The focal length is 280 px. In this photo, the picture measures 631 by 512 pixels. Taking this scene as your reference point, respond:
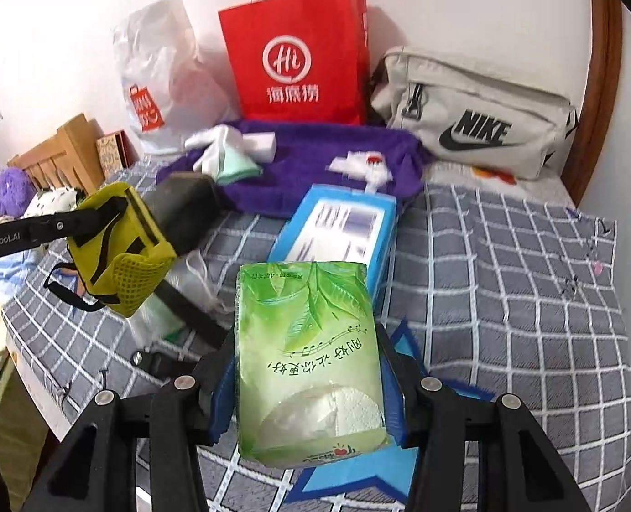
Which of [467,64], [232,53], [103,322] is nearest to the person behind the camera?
[103,322]

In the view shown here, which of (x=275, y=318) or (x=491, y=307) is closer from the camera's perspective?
(x=275, y=318)

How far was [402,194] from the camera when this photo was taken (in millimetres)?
296

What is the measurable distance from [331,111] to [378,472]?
0.488 meters

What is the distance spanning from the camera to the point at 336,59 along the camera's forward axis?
1.183ft

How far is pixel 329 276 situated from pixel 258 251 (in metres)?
0.214

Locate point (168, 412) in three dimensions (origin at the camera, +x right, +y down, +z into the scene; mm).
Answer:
(-39, 42, 59)

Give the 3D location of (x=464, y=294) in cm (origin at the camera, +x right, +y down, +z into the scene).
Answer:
(14.1, 3.6, 23.8)

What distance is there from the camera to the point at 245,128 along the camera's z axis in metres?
0.485

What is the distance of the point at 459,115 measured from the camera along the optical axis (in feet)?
1.138

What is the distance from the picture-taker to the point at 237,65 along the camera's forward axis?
1.331ft

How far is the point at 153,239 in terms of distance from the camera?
16.3cm

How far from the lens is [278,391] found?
0.275 feet

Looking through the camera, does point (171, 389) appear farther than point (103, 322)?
No

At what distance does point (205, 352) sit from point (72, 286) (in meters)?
0.273

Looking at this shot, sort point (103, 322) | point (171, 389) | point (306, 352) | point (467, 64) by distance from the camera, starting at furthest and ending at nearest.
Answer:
point (467, 64) > point (103, 322) > point (306, 352) > point (171, 389)

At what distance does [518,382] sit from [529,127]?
0.376 metres

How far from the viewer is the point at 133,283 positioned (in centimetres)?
15.1

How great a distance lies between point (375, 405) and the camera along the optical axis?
0.081 meters

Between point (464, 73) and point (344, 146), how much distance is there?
23.9cm

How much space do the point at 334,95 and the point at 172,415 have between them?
1.548 feet

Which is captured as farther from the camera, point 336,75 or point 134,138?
point 134,138

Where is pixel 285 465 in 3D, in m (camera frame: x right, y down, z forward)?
(-0.010, 0.070, 0.075)
